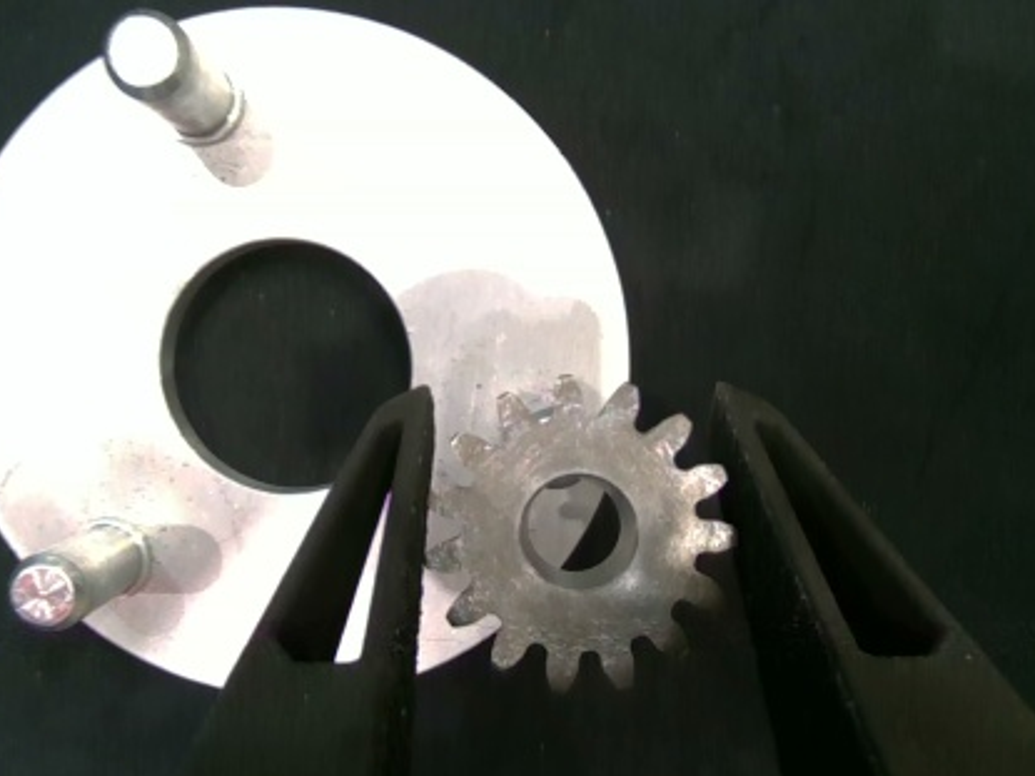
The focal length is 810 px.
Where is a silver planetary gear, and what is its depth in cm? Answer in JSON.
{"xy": [574, 612], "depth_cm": 10.7}
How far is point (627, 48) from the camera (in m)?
0.159
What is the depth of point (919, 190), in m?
0.160
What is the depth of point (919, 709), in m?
0.071
